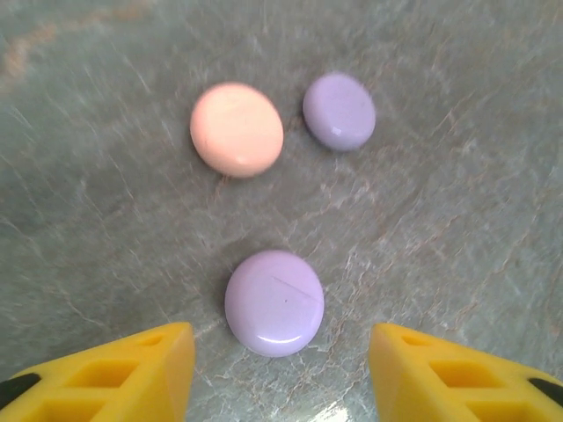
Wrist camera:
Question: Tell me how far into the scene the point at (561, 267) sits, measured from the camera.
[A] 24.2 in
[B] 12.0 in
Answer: [B] 12.0 in

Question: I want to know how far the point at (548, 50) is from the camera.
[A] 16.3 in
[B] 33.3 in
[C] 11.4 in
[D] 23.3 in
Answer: [A] 16.3 in

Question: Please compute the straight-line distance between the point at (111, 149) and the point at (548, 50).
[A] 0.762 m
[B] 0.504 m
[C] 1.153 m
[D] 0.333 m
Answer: [B] 0.504 m

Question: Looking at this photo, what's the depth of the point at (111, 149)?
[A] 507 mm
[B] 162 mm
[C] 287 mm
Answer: [B] 162 mm

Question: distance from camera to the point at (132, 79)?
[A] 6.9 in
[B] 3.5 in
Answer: [A] 6.9 in

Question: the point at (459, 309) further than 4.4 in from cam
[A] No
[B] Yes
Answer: [B] Yes

